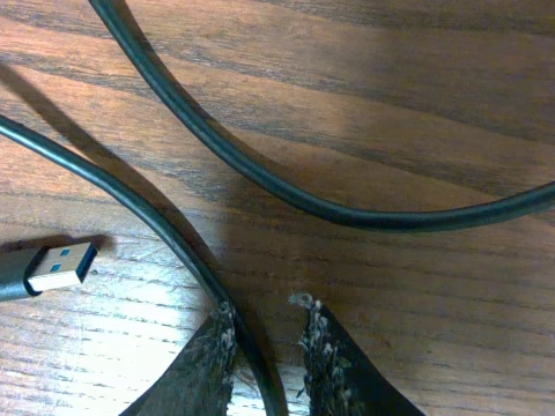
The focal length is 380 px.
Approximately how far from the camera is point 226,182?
96 mm

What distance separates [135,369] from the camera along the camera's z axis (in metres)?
0.10

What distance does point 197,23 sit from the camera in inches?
3.72

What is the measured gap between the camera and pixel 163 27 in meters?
0.10

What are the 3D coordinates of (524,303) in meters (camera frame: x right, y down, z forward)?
(0.062, 0.024, 0.096)

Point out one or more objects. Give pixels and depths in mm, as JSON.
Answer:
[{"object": "USB plug", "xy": [28, 275], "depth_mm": 91}]

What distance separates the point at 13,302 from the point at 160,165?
0.185 ft

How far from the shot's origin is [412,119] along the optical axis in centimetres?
9.4

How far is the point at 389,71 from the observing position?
0.307ft

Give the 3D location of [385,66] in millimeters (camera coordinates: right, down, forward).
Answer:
(27, -35, 93)

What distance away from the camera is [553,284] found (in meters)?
0.10

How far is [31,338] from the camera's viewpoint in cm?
10.0

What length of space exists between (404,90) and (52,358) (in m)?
0.12

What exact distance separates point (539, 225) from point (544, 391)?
4.2 centimetres

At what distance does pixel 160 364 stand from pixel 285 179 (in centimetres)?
6.0
